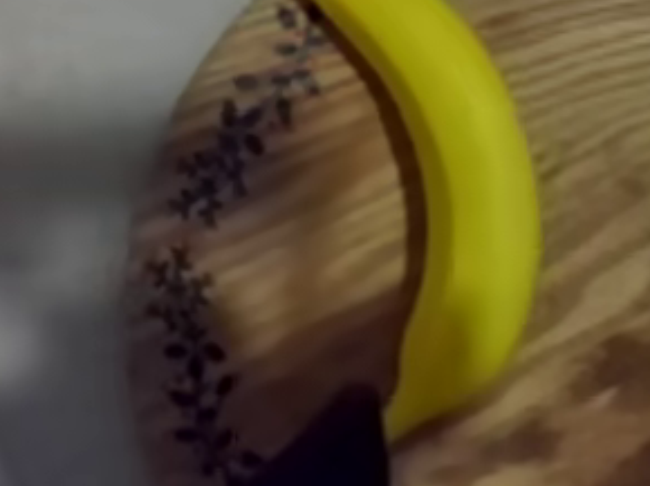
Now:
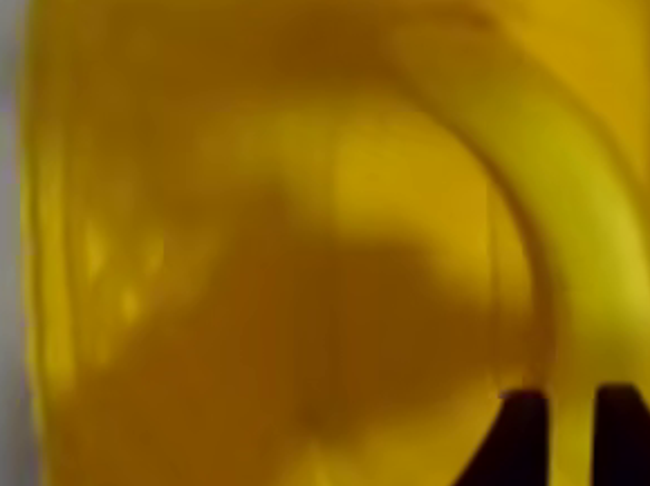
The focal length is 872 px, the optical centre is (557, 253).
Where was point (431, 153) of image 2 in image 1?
out of view
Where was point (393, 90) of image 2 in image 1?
out of view
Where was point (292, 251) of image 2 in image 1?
out of view
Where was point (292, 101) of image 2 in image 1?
out of view
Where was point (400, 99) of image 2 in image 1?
out of view
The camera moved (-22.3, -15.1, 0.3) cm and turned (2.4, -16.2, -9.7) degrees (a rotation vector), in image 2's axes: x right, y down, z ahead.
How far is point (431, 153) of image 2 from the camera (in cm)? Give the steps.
In image 1: out of view, so can't triangulate
Estimated depth ≈ 25.3 cm
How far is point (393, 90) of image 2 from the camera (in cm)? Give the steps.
In image 1: out of view, so can't triangulate
Estimated depth ≈ 25.0 cm
